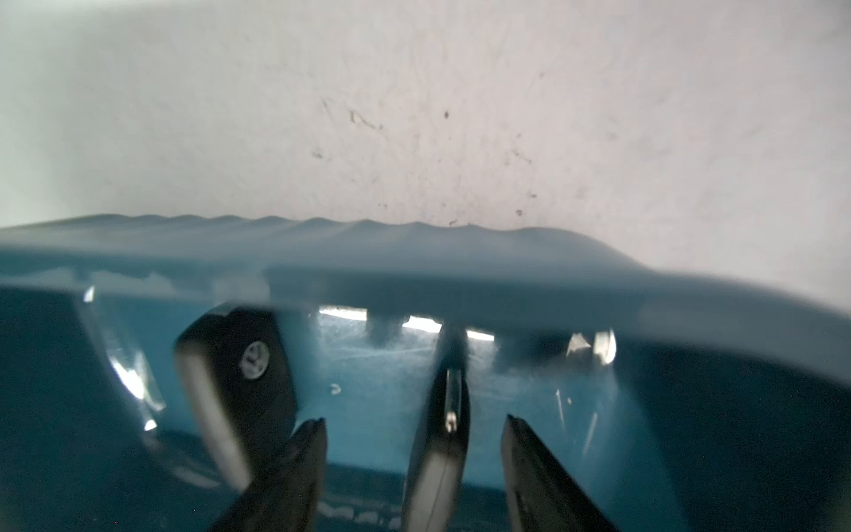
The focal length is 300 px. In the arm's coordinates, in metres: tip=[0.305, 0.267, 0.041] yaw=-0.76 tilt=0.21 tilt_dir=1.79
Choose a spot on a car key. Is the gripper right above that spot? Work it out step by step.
Car key: at (444, 415)
Where the gripper would land: (418, 435)
Error right in the image ≈ 0.008 m
Error up in the image ≈ 0.009 m
Image right, in the arm's axes = (cos(yaw), sin(yaw)) = (cos(-0.76), sin(-0.76)) = (0.725, -0.689)
Image up, in the arm's axes = (-sin(yaw), cos(yaw)) = (0.689, 0.725)
Move = error right × image right + error up × image up = 0.008 × (0.725, -0.689) + 0.009 × (0.689, 0.725) = (0.012, 0.001) m
Goal = tip + move = (0.305, 0.267) + (0.012, 0.001) = (0.317, 0.268) m
Length of the move = √(0.012² + 0.001²) = 0.012 m
Lined up (within 0.02 m)? 0.012 < 0.02, so yes
